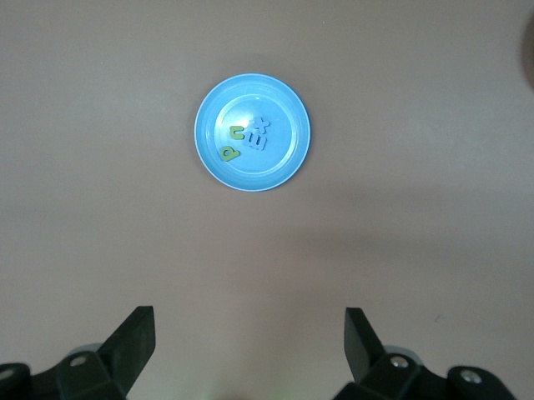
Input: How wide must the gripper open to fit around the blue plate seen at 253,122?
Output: 19.9 cm
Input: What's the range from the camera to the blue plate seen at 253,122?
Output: 57.0 cm
